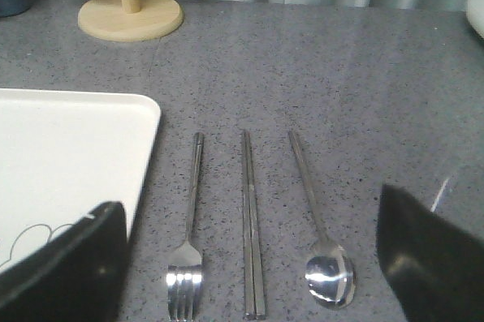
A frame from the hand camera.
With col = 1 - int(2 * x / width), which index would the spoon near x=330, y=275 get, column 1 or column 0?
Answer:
column 0
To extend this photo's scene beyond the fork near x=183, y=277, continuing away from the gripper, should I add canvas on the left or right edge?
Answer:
left
